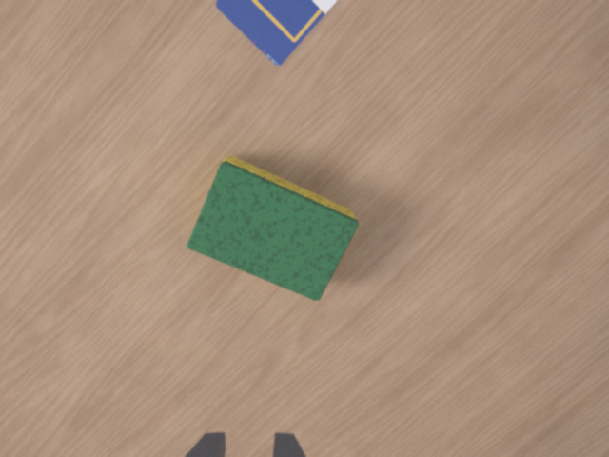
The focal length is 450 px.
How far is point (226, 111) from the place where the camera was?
0.30 meters

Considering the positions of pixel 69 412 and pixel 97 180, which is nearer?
pixel 97 180

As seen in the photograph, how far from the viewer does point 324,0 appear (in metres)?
0.28

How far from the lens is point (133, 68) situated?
0.29 meters

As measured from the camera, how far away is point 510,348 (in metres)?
0.36

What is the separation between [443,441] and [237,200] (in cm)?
27.6

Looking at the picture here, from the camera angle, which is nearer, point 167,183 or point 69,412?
point 167,183

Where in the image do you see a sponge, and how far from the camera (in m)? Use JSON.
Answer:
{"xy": [272, 228], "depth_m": 0.293}

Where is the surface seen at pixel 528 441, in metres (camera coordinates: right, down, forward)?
(0.194, 0.184, 0.390)

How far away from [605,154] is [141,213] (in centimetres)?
33.0

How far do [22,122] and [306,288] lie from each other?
0.22 m

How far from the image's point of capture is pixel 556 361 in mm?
367

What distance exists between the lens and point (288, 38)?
28.8cm

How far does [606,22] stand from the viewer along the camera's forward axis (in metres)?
0.29

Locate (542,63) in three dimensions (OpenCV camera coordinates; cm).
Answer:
(15.7, -10.9, 29.8)

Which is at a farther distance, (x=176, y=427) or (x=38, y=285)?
(x=176, y=427)

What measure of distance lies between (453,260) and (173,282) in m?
0.21

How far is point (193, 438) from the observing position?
1.236ft
